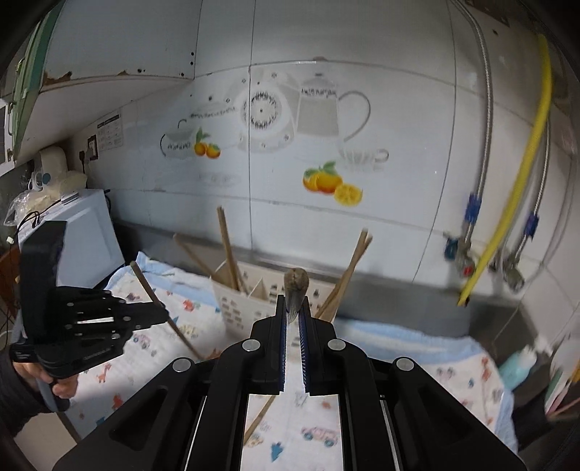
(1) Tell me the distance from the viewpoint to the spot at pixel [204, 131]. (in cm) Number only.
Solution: 36.2
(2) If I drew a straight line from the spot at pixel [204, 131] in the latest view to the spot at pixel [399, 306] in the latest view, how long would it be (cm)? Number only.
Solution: 50.4
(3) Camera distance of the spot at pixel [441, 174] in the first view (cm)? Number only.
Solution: 27.6
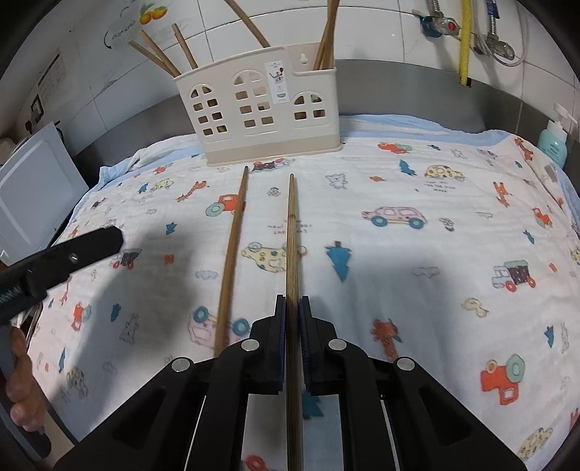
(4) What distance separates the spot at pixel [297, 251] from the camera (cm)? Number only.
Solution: 16.3
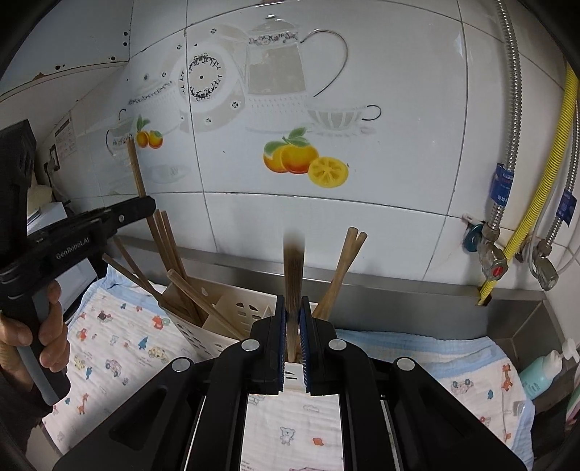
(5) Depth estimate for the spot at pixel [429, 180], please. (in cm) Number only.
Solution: 21.0
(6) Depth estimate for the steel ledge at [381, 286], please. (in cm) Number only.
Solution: 29.1
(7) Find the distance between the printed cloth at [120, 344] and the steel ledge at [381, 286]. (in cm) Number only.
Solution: 48.3
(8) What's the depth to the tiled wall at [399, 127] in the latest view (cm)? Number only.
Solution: 18.9
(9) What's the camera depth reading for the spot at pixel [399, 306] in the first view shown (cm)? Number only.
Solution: 38.5
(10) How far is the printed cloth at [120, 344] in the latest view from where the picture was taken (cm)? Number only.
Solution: 31.4
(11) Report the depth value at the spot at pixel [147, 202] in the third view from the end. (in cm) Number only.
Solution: 50.5
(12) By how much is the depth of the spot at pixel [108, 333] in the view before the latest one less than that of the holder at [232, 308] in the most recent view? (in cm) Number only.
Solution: 14.0
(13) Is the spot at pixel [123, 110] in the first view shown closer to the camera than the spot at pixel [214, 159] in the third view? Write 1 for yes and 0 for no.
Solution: 0
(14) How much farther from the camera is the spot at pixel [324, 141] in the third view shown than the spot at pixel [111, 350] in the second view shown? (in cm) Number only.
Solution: 9.2
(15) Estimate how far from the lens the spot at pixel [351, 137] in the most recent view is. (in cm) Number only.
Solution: 21.1
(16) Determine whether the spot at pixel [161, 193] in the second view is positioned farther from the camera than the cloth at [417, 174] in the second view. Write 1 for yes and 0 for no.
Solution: 1
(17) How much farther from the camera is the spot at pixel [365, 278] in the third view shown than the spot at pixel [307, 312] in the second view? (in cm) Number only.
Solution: 20.0
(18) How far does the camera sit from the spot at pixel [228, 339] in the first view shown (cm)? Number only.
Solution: 39.0
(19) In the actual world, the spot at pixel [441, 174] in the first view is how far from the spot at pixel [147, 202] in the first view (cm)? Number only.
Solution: 65.9
